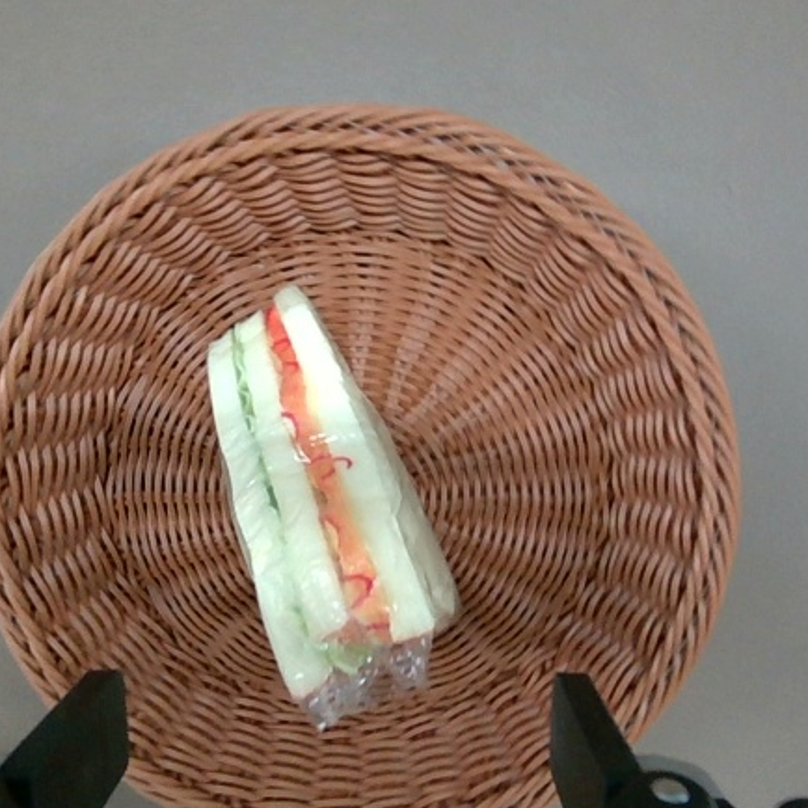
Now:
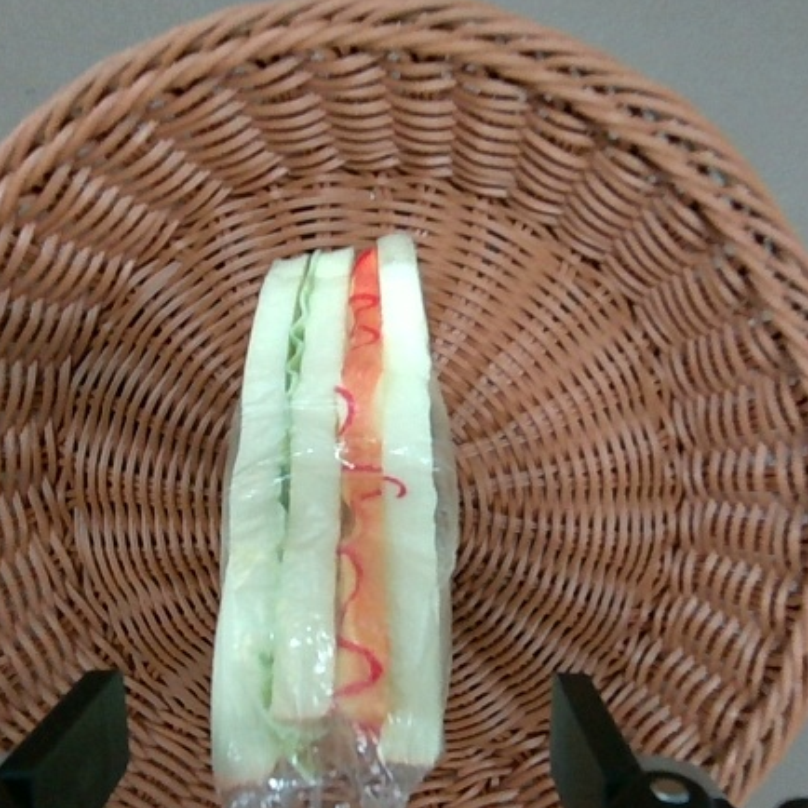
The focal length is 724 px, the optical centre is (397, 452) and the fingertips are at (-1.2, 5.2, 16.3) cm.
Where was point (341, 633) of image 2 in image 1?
[340, 572]
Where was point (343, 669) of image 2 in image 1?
[348, 593]
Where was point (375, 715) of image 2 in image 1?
[380, 613]
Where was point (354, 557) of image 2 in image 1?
[332, 520]
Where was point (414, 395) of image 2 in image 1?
[336, 396]
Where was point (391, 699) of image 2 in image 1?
[387, 598]
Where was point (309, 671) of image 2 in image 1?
[321, 598]
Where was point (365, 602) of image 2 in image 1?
[348, 543]
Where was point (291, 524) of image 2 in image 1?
[282, 515]
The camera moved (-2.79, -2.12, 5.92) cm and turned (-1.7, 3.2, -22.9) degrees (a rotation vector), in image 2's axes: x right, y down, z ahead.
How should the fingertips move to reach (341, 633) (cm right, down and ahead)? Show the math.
In image 1: (340, 572)
Lens distortion: small
Corrected for the turn = (340, 572) rotated by (1.7, -3.2, 22.9) degrees = (262, 512)
Parallax in y = 512 - 633 = -121 px
Pixels from centre = 512 - 452 = 60 px
Depth = (focal length * move down - pixels from centre * move ahead) / parallax = (724 * (-2.12) - 60 * 5.92) / (-121) = (-1534.88 - 355.2) / (-121) = -1890.08 / (-121) = 15.6 cm
Right of the camera = (x - centre x) * depth / focal length = (341 - 397) * 15.6 / 724 = -1.2 cm
Down from the camera = (y - centre y) * depth / focal length = (633 - 452) * 15.6 / 724 = 3.9 cm
Offset = (right, down, depth) - fingertips = (-1.2, 3.9, 15.6) - (-1.2, 5.2, 16.3) = (0.0, -1.3, -0.7) cm
Between the fingers? maybe
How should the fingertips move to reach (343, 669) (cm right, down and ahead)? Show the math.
In image 1: (348, 593)
Lens distortion: small
Corrected for the turn = (348, 593) rotated by (1.7, -3.2, 22.9) degrees = (262, 534)
Parallax in y = 534 - 669 = -135 px
Pixels from centre = 534 - 452 = 82 px
Depth = (focal length * move down - pixels from centre * move ahead) / parallax = (724 * (-2.12) - 82 * 5.92) / (-135) = (-1534.88 - 485.44) / (-135) = -2020.32 / (-135) = 15.0 cm
Right of the camera = (x - centre x) * depth / focal length = (343 - 397) * 15.0 / 724 = -1.1 cm
Down from the camera = (y - centre y) * depth / focal length = (669 - 452) * 15.0 / 724 = 4.5 cm
Offset = (right, down, depth) - fingertips = (-1.1, 4.5, 15.0) - (-1.2, 5.2, 16.3) = (0.1, -0.7, -1.3) cm
Between the fingers? yes
